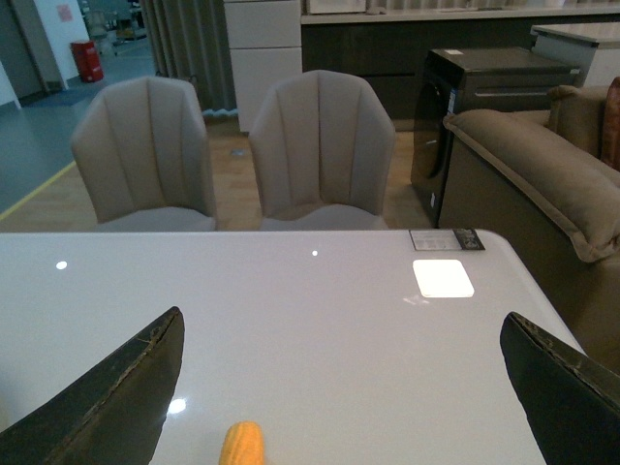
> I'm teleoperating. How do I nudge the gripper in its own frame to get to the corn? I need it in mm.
73 left / 298 down / 146 forward
